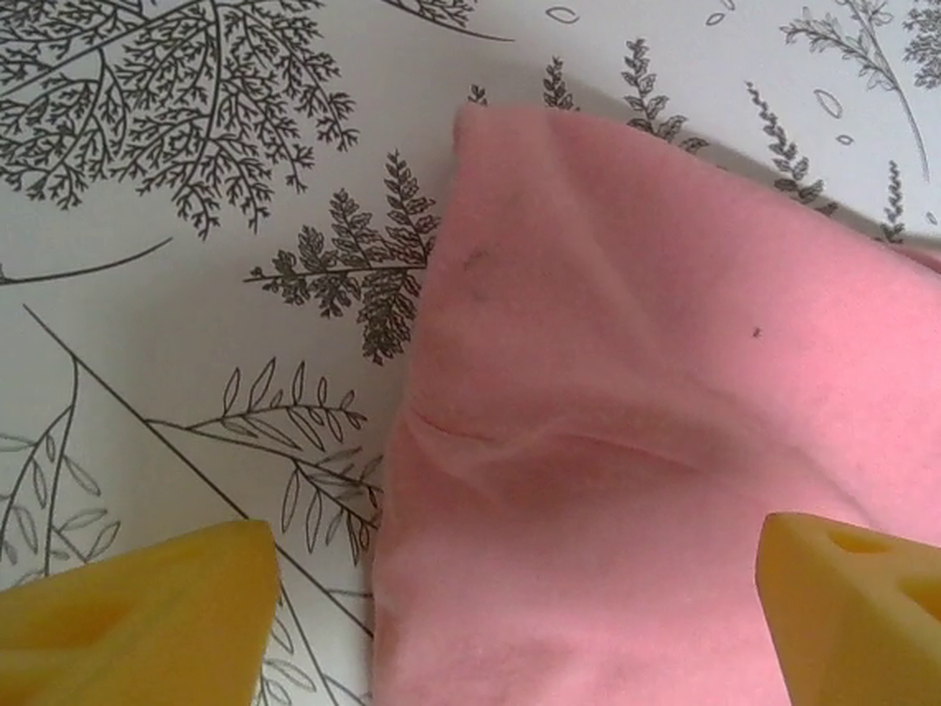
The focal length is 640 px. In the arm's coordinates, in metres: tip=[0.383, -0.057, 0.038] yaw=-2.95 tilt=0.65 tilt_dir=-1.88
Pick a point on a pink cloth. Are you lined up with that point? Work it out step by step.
Pink cloth: pixel (661, 355)
Spot straight below the gripper: (492, 529)
Offset right in the picture ≈ 0.032 m
Offset up in the picture ≈ 0.028 m
Picture right, in the arm's axes = (cos(yaw), sin(yaw)) = (cos(-2.95), sin(-2.95)) = (-0.982, -0.190)
Picture up, in the arm's axes = (-sin(yaw), cos(yaw)) = (0.190, -0.982)
Move = offset right × picture right + offset up × picture up = 0.032 × (-0.982, -0.190) + 0.028 × (0.190, -0.982) = (-0.026, -0.034) m
Goal = tip + move = (0.383, -0.057) + (-0.026, -0.034) = (0.357, -0.091) m
Distance to move = √((-0.026)² + (-0.034)²) = 0.043 m
Lined up (within 0.02 m)? 0.043 ≥ 0.02, so no
